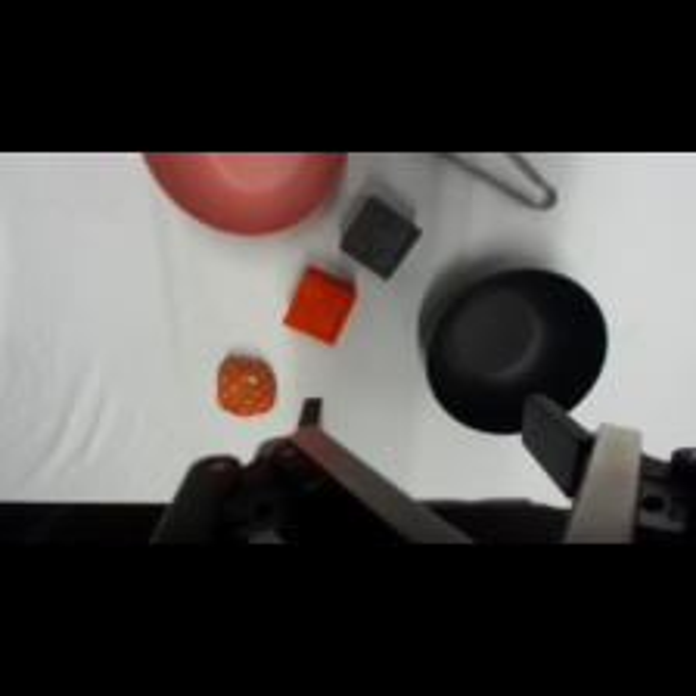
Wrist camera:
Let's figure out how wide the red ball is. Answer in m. 0.060 m
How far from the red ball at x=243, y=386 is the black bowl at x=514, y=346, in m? 0.304 m
